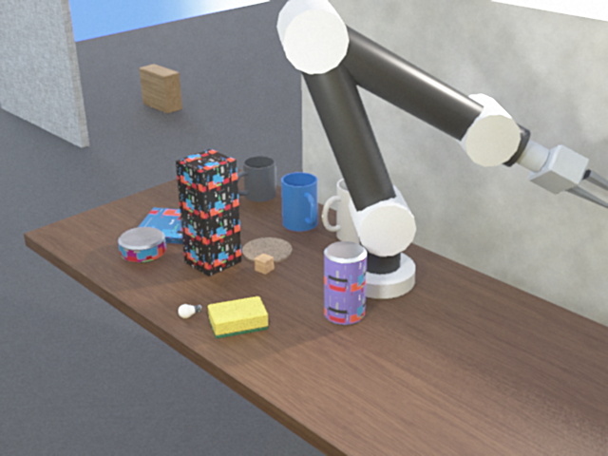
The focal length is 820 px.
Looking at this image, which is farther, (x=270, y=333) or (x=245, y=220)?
(x=245, y=220)

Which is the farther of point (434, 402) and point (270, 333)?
point (270, 333)

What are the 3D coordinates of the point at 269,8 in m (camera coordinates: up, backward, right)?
(1.873, -6.986, -0.295)

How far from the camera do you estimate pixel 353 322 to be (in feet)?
4.301

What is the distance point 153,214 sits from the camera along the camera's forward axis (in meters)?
1.650

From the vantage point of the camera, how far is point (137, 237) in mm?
1516

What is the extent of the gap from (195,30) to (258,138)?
236.4cm

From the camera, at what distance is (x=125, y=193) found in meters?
3.695

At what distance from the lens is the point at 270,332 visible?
1.301 metres

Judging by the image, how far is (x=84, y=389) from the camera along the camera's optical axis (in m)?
2.457

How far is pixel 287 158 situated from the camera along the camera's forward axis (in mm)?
4040

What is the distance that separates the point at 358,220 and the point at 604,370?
0.437 m

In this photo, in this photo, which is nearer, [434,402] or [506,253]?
[434,402]

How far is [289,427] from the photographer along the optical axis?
1136 millimetres

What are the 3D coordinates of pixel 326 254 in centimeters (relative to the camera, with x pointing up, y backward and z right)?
(-4.1, -127.8, 3.5)

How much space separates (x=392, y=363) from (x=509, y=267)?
62.5cm

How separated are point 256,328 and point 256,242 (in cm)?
28.8
